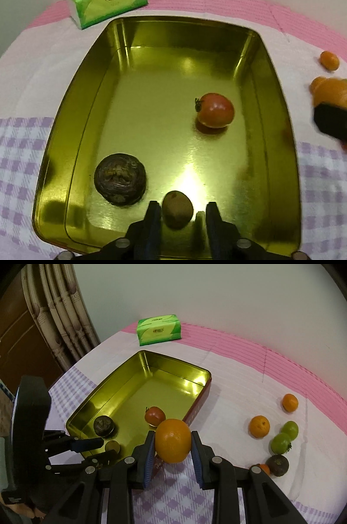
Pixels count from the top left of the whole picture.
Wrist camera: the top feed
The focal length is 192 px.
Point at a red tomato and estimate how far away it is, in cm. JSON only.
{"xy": [215, 110], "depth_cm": 15.4}
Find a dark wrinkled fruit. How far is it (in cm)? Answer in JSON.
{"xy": [120, 179], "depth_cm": 12.8}
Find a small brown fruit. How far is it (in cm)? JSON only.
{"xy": [177, 209], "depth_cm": 12.4}
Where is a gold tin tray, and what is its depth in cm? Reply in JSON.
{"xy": [290, 132], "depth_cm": 12.6}
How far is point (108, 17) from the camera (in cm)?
24.7
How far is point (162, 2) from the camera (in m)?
0.279
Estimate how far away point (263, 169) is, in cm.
16.3
